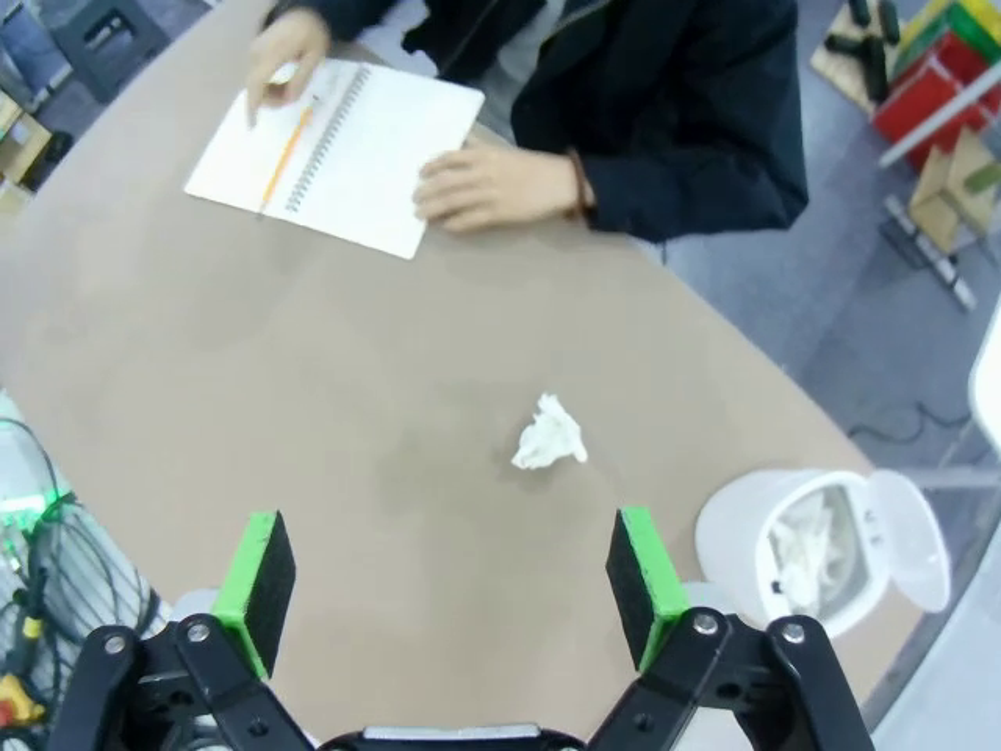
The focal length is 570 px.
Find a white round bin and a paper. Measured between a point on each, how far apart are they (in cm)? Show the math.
White round bin: pixel (884, 532), depth ≈ 37.4 cm
Paper: pixel (551, 438), depth ≈ 51.6 cm
Difference in the image plane ≈ 27.2 cm
Depth difference = 51.6 - 37.4 = 14.2 cm
Total distance = √(difference in the image plane² + depth difference²) = √(27.2² + 14.2²) = 30.7 cm
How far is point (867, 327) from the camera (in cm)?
147.8
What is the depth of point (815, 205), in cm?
152.0
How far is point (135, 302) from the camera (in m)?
0.524
